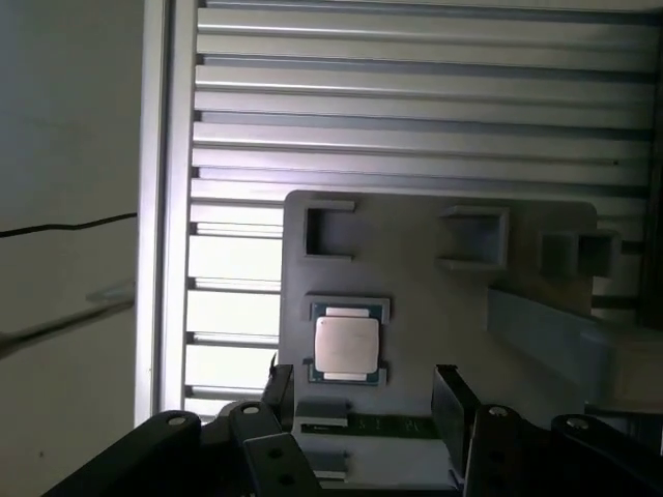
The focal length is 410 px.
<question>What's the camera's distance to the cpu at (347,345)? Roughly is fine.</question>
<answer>Maybe 0.27 m.</answer>
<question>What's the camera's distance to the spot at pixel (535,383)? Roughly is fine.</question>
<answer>Maybe 0.29 m.</answer>
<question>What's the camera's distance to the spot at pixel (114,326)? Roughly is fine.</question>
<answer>Maybe 1.14 m.</answer>
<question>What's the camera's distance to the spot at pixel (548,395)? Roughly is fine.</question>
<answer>Maybe 0.29 m.</answer>
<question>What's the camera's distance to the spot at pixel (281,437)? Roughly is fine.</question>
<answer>Maybe 0.09 m.</answer>
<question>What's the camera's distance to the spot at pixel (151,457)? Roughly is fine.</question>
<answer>Maybe 0.09 m.</answer>
